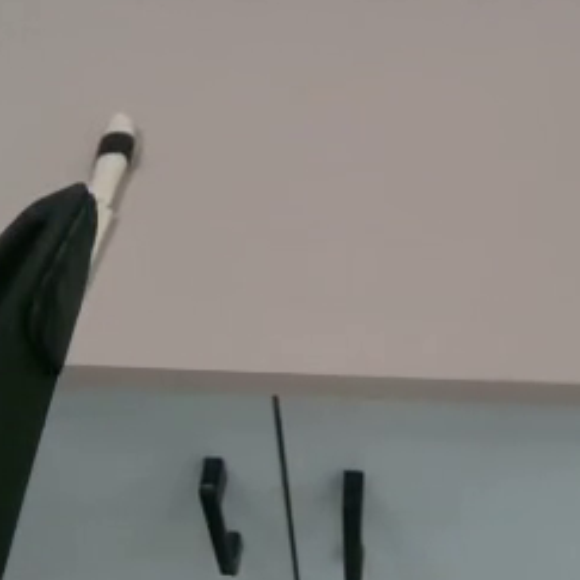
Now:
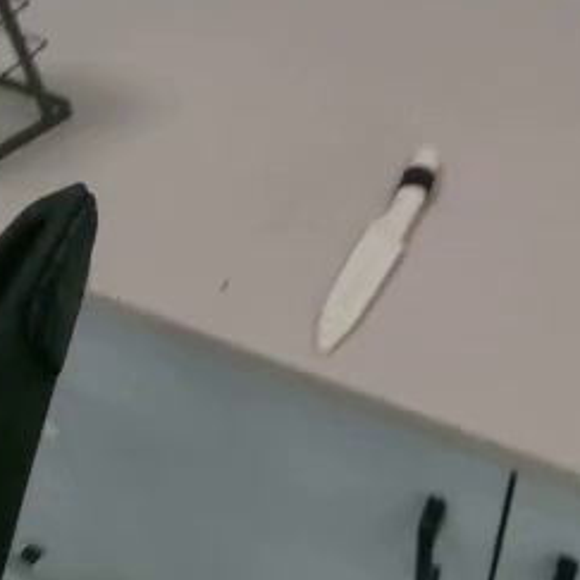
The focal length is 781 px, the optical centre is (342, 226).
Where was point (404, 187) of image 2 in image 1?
[102, 157]
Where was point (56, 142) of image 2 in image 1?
out of view
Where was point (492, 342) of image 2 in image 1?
[223, 279]
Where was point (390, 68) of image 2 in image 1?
[65, 50]
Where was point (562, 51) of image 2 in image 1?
[237, 5]
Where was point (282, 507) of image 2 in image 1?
[60, 535]
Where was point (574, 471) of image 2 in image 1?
[326, 374]
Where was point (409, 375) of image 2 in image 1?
[144, 334]
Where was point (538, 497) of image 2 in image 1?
[304, 414]
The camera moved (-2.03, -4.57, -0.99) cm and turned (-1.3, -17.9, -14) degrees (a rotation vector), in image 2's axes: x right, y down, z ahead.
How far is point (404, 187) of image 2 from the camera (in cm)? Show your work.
Same point in image 1: (102, 157)
Lens distortion: small
Without the rotation = (102, 157) rotated by (1.3, 17.9, 14) degrees = (375, 117)
Parallax in y = 117 - 187 = -70 px
Pixels from centre = 117 - 226 = -109 px
Depth = (focal length * move down - pixels from centre * move ahead) / parallax = (781 * (-4.57) - (-109) * (-0.99)) / (-70) = (-3569.17 - 107.91) / (-70) = -3677.08 / (-70) = 52.5 cm
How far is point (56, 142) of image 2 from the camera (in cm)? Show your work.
Same point in image 1: out of view, so can't triangulate
Depth: about 59.4 cm
